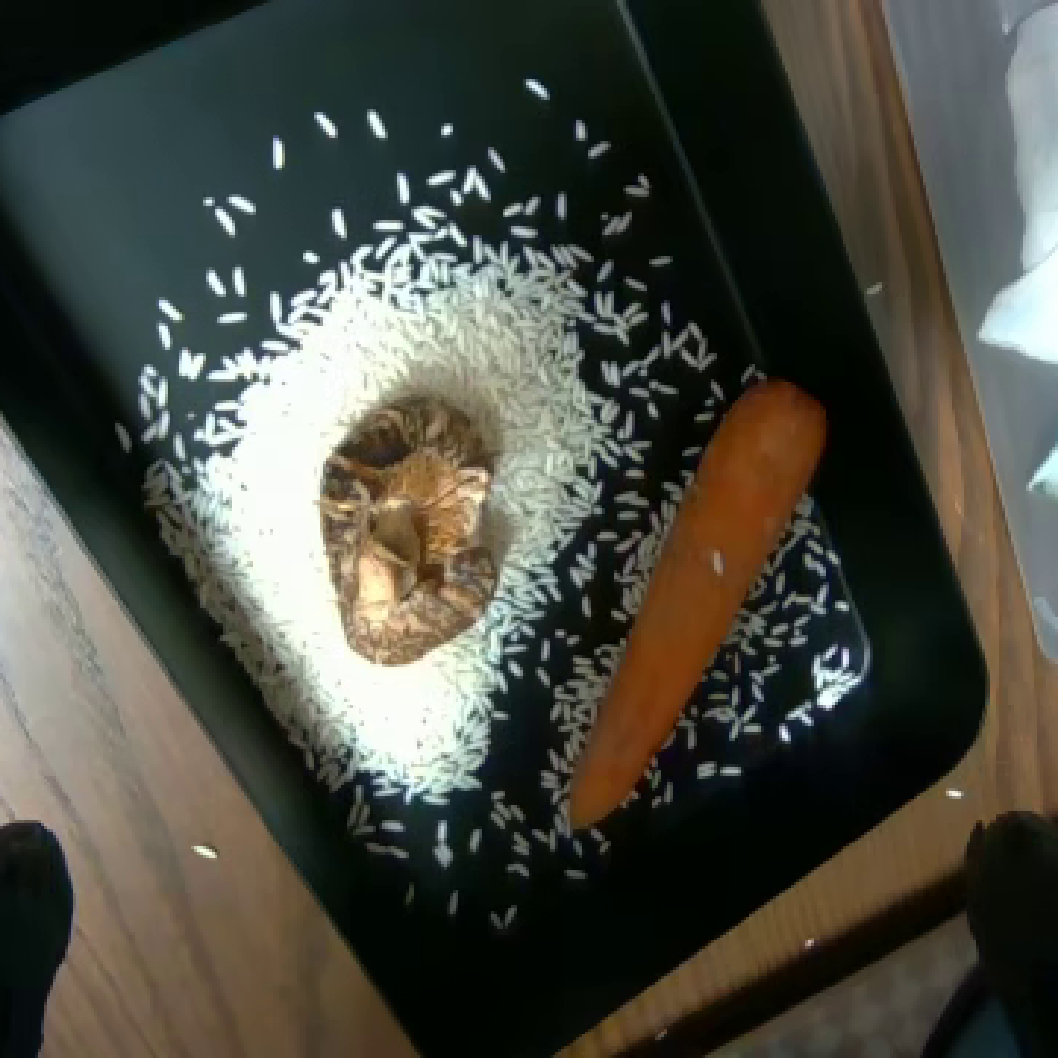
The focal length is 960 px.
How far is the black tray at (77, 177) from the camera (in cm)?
23.0
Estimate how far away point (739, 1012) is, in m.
0.32
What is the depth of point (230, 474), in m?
0.23
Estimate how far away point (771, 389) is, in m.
0.25
